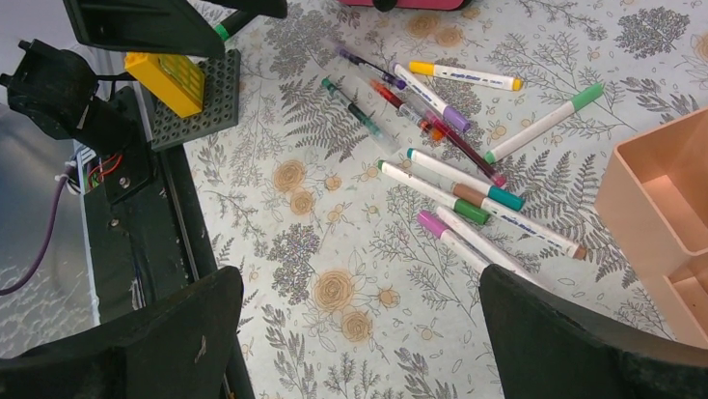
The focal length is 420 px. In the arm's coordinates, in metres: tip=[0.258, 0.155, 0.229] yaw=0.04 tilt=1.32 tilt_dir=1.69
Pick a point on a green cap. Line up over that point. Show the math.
Green cap: pixel (585, 98)
Going straight down, the gripper lands at: (450, 354)
Gap right in the picture ≈ 0.144 m
Gap up in the picture ≈ 0.219 m
Picture right, in the arm's axes = (cos(yaw), sin(yaw)) = (cos(0.04), sin(0.04)) = (0.999, 0.040)
Picture up, in the arm's axes = (-sin(yaw), cos(yaw)) = (-0.040, 0.999)
Move = gap right * picture right + gap up * picture up = 0.144 * (0.999, 0.040) + 0.219 * (-0.040, 0.999) = (0.135, 0.225) m
Target = tip + move = (0.258, 0.155) + (0.135, 0.225) = (0.393, 0.380) m
Distance to move = sqrt(0.135^2 + 0.225^2) = 0.262 m
Lined up already (within 0.02 m)? 0.262 >= 0.02, so no
